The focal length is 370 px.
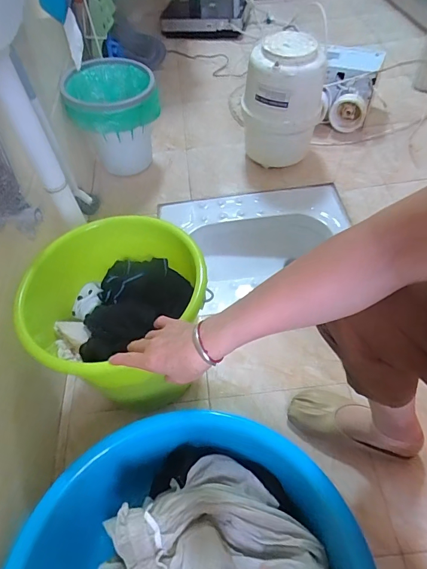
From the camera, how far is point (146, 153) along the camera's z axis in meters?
1.214

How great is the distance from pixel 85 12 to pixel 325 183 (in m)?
0.902

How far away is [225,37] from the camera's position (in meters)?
1.634

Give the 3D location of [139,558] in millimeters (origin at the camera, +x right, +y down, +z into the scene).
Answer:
(-98, 364, 496)

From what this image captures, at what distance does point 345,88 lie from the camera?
118.3cm

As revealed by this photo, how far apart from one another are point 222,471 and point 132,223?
0.457 meters

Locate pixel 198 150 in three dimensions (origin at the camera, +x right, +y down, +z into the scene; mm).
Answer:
(-51, -466, 1302)

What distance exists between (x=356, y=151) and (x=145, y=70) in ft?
2.336

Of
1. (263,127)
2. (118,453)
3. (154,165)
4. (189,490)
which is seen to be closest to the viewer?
(189,490)

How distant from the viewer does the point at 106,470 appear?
617 mm

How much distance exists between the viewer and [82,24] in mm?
1168

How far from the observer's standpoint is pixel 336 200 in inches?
44.01

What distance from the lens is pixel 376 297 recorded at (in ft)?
1.220

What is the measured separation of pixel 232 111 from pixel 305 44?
0.459 meters

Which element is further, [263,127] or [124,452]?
[263,127]

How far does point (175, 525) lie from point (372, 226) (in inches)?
17.67

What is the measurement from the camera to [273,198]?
1146mm

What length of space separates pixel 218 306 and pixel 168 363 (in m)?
0.510

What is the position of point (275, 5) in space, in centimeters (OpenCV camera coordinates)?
(29.9, -133.4, 178.6)

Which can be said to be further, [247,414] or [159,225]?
[247,414]

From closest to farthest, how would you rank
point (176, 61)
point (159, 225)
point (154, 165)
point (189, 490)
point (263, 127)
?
point (189, 490), point (159, 225), point (263, 127), point (154, 165), point (176, 61)

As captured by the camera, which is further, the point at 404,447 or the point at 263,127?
the point at 263,127

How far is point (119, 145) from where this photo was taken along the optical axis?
43.33 inches
